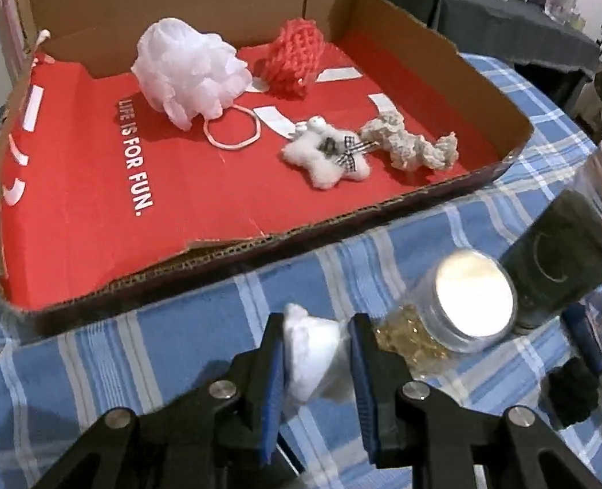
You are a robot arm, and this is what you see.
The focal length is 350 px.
Q1. Can you tell if the spot at pixel 399,237 is more than 0.1 m away from the camera?
A1. Yes.

Q2. depth from camera for the spot at pixel 508,76
A2. About 0.419 m.

Q3. Farther one, the spot at pixel 89,315 or the spot at pixel 183,47?
A3. The spot at pixel 183,47.

Q4. Which one is closer to the lens, the spot at pixel 406,104 or the spot at pixel 449,436, in this image?
A4. The spot at pixel 449,436.

Q5. How far is the spot at pixel 508,76 from the spot at pixel 265,101?
A5. About 0.391 m.

Q6. More than 0.5 m between the camera and the spot at pixel 265,101?
A6. No.

